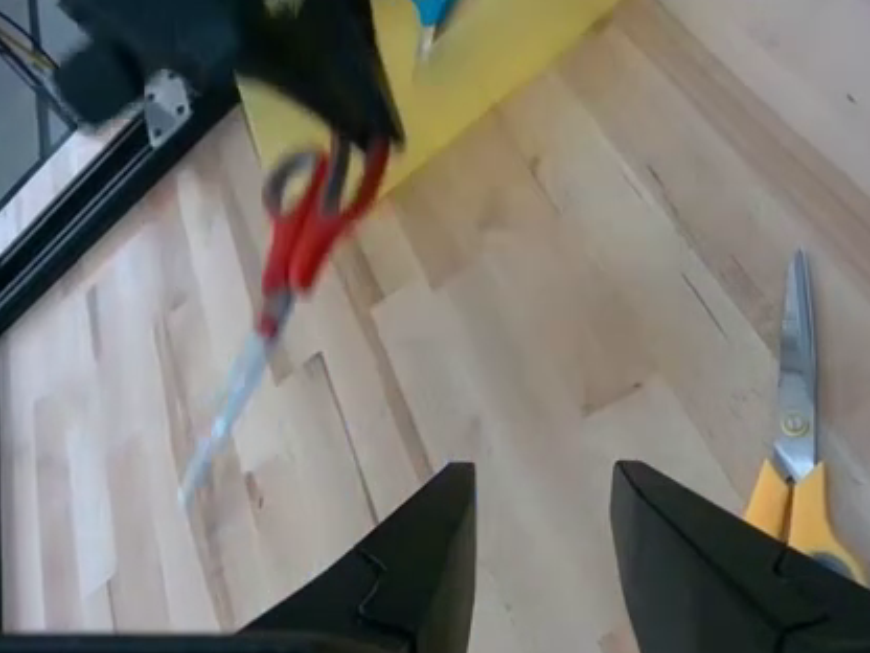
Gripper needs to go left or right to reach the yellow-handled scissors at pixel 793,436?
right

Given the gripper's current pointing direction, how far ahead of the fingertips is the yellow-handled scissors at pixel 793,436 in cm?
16.0 centimetres

